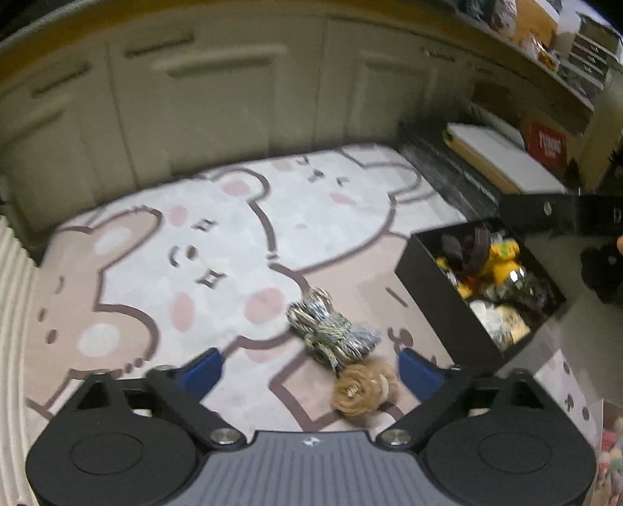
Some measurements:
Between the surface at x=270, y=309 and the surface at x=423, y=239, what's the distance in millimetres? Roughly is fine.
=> 201 millimeters.
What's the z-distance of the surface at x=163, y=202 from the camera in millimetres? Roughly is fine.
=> 413 millimeters.
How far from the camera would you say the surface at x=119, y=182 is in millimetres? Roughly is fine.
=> 411 millimeters.
